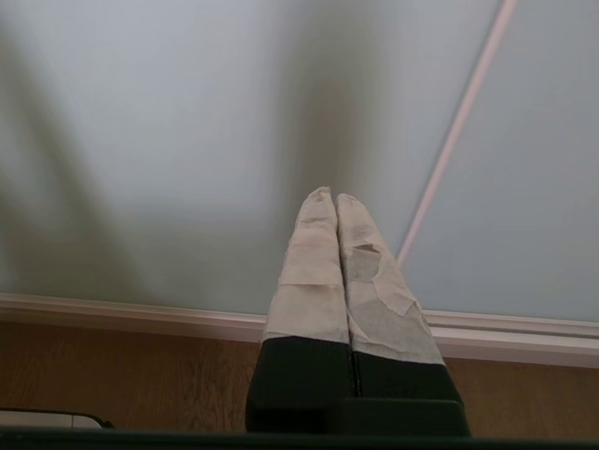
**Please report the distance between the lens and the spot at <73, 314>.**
Roughly 81.2 centimeters.

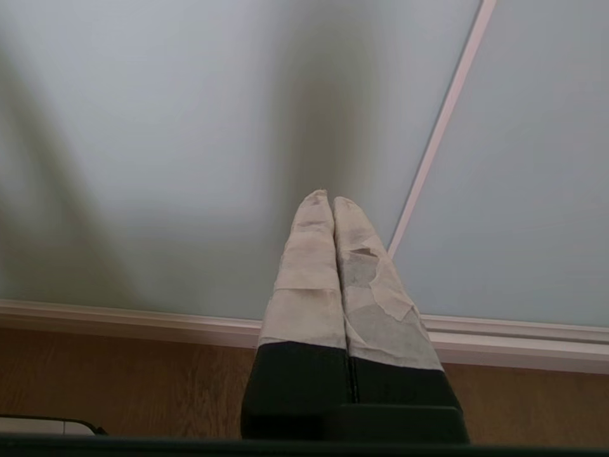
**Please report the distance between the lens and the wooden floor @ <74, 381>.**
Roughly 76.7 centimeters.

